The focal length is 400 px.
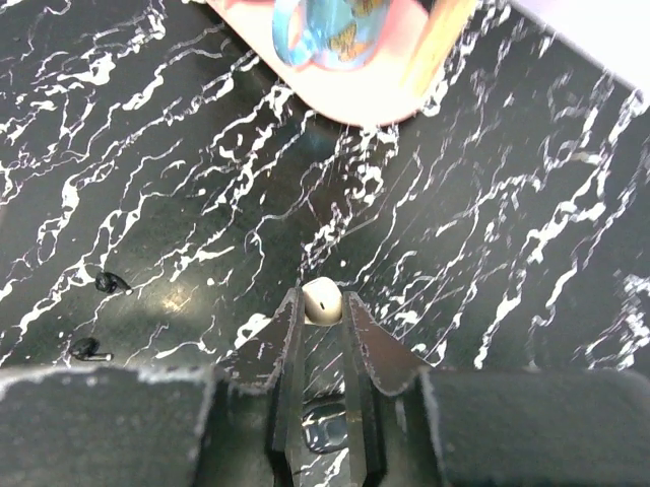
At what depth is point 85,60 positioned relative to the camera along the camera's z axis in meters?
0.412

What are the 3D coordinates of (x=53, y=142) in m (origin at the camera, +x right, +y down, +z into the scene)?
(-0.270, -0.103, 0.385)

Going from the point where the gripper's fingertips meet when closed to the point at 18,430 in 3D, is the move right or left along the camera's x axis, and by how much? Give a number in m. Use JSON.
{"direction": "left", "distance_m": 0.022}

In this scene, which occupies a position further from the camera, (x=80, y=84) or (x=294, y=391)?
(x=80, y=84)

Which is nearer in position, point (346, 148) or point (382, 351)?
point (382, 351)

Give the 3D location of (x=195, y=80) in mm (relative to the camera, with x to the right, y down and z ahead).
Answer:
(-142, -178, 421)

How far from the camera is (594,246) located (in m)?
0.426

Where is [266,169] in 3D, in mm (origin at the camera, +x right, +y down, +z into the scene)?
(-63, -79, 404)

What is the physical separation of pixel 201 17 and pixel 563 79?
43.4cm

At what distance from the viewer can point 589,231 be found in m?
0.430

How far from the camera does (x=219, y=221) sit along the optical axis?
38.5 centimetres

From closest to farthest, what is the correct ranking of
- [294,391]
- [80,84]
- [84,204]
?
[294,391] → [84,204] → [80,84]

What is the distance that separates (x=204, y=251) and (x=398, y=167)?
216mm

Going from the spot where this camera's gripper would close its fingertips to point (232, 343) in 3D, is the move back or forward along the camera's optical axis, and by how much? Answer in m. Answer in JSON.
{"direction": "forward", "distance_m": 0.208}

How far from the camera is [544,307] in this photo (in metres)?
0.401

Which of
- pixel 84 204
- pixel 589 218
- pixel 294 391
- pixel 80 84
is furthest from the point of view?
pixel 589 218

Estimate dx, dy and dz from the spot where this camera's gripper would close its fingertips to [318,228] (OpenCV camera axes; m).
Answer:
(-0.009, -0.038, 0.245)

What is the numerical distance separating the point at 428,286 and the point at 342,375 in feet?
0.393

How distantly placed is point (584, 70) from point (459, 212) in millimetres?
267

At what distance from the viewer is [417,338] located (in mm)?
377

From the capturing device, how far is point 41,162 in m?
0.379

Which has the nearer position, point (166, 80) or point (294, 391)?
point (294, 391)

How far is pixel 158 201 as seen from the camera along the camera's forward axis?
383 millimetres

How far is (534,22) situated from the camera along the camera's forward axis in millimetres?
499

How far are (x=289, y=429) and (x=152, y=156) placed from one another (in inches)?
15.01

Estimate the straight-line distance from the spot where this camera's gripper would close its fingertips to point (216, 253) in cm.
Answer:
25.0

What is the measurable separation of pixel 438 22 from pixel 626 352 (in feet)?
1.205
